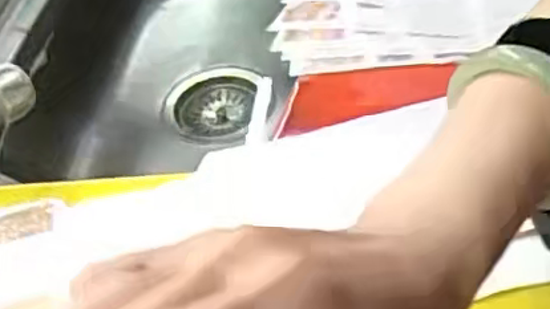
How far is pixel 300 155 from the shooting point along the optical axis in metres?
0.50

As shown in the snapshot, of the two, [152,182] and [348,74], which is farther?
[348,74]

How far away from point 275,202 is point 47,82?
19.24 inches

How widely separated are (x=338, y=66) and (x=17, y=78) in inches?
8.83

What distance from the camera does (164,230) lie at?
0.48 metres

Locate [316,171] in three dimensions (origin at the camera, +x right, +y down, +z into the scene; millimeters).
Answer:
(28, 11, 500)

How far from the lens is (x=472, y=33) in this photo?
56.1 cm

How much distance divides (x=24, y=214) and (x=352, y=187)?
0.680ft

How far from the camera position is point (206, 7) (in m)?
0.80

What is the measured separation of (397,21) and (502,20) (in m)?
0.08

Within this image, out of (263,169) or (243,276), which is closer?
(243,276)

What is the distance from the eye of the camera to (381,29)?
58.3 cm

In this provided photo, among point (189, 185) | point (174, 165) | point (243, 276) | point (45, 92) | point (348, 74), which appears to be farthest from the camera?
point (45, 92)

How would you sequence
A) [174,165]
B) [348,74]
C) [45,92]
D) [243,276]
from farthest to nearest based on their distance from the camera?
[45,92] → [174,165] → [348,74] → [243,276]

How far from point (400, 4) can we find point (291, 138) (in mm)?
170

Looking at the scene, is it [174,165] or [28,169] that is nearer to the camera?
[174,165]

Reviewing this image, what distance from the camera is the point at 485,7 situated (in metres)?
0.58

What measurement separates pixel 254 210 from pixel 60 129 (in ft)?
1.63

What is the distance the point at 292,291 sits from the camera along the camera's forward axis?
0.20 meters

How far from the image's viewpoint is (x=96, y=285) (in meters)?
0.22

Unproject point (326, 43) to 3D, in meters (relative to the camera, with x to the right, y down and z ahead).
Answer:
(0.040, -0.086, 0.586)

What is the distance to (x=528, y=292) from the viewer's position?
0.39m

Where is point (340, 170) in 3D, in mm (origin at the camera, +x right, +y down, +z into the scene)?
(44, 10, 500)
